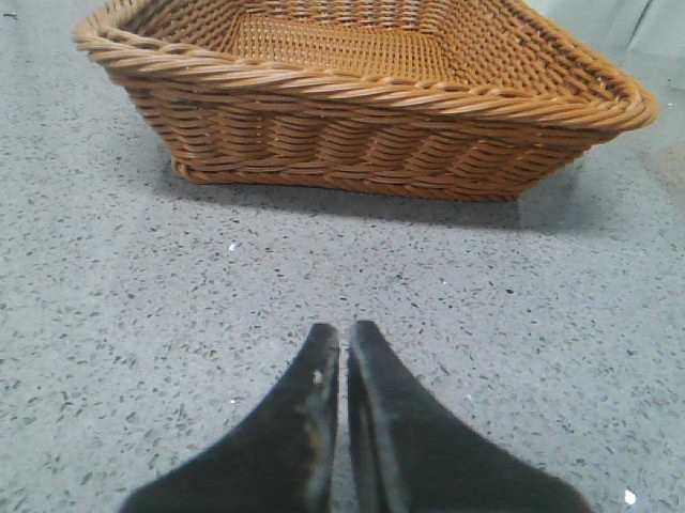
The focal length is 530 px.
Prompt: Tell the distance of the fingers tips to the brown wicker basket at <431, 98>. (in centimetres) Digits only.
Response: 11.9

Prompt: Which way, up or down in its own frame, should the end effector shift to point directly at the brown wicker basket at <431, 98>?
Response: up

